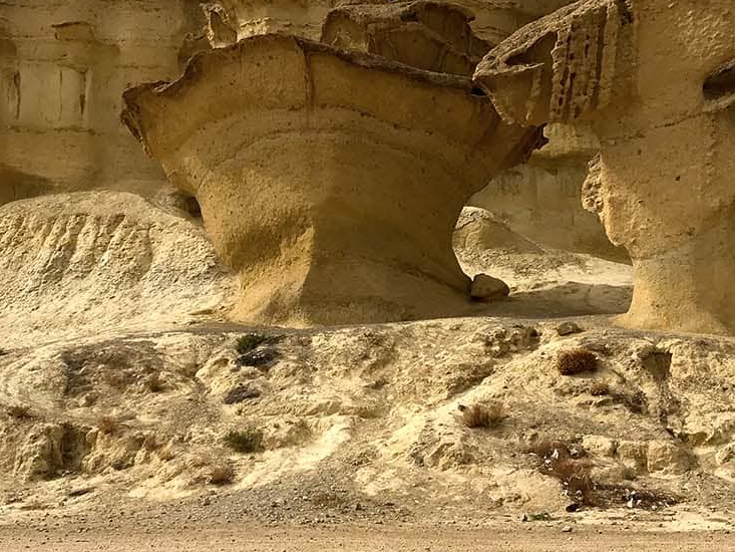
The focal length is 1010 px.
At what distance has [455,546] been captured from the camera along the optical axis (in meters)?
8.42

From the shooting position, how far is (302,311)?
18.2 m

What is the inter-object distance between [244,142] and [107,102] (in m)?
11.2

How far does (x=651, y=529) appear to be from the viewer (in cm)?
905

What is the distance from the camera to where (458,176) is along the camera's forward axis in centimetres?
2061

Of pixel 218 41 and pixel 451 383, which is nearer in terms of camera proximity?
pixel 451 383

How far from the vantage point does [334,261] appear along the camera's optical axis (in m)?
18.8

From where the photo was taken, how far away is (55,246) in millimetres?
25384

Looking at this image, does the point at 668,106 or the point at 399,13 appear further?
the point at 399,13

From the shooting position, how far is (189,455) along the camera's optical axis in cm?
1226

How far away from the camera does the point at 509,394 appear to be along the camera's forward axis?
13.1m

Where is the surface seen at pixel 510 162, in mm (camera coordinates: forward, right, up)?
(21571, 3060, 2414)

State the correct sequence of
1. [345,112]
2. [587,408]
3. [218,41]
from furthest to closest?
[218,41] → [345,112] → [587,408]

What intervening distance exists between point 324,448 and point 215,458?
52.9 inches

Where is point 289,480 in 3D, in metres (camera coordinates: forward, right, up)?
(11.37, -0.89, -2.33)

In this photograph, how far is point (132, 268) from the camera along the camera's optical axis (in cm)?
2436

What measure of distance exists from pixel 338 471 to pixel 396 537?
8.59 ft

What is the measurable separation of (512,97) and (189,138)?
7.36 meters

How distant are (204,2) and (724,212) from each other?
66.0 ft

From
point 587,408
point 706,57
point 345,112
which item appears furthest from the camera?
point 345,112

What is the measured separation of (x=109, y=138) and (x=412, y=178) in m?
12.9

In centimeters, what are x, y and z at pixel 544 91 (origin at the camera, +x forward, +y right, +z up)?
(1653, 289, 299)

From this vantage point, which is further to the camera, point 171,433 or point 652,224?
point 652,224
